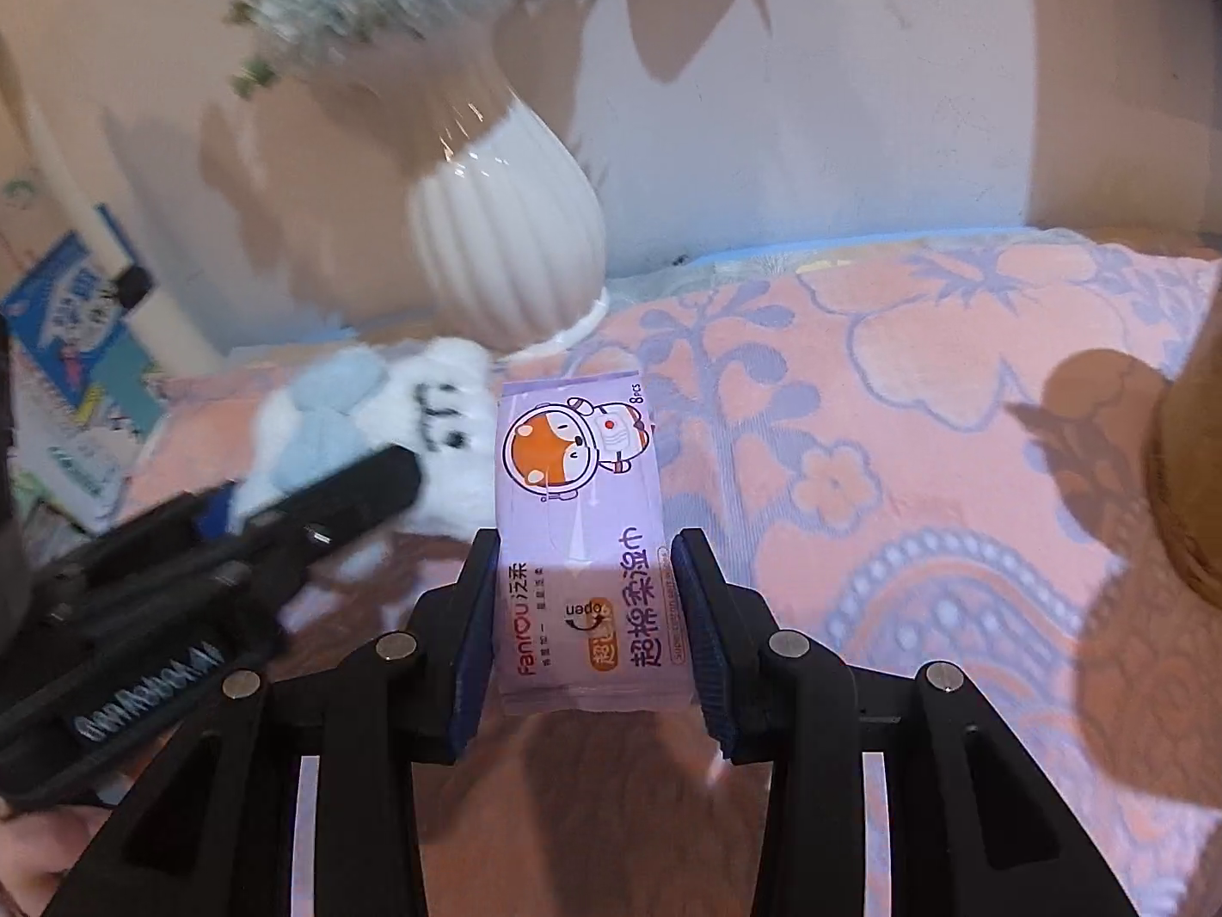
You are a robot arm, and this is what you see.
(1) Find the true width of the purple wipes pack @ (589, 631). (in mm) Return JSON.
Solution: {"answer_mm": 35}
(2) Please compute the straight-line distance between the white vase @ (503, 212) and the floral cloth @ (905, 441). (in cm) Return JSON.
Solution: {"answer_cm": 17.3}
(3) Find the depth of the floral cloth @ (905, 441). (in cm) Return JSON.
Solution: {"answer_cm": 15.7}
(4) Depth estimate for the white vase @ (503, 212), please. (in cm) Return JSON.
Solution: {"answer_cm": 19.9}
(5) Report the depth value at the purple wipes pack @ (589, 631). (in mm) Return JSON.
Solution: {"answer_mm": 98}
